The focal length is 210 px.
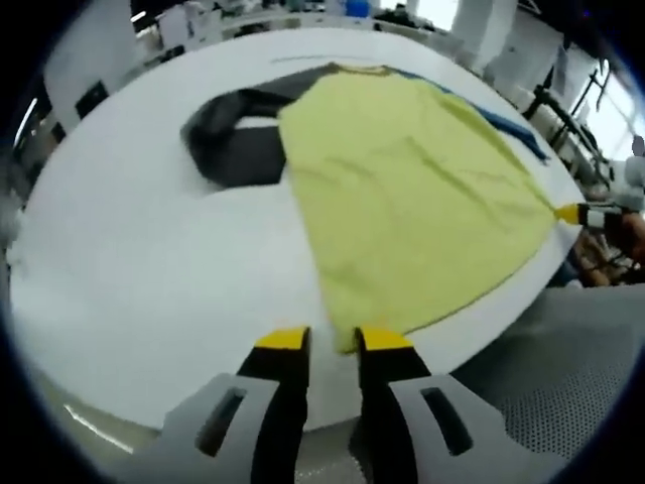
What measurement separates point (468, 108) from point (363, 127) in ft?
0.71

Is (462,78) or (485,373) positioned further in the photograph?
(462,78)

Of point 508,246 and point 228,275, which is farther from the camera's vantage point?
point 508,246

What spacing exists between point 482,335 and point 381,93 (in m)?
0.32

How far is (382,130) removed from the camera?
0.703ft

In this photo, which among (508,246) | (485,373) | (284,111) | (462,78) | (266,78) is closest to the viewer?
(485,373)

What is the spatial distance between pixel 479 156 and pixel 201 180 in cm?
32.7

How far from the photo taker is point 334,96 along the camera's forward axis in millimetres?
245

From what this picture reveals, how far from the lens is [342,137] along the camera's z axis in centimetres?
20.3

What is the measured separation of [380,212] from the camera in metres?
0.16

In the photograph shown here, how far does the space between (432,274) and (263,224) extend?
0.13m

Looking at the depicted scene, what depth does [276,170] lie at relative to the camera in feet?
0.58

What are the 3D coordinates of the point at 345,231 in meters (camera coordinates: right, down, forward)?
(0.011, -0.004, 0.155)

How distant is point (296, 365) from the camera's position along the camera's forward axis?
0.07 meters

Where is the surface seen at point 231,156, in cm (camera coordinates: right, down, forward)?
(-9.6, -7.8, 18.2)

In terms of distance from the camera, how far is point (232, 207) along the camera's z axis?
0.525ft

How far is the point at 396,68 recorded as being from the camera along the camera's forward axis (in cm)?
35.6
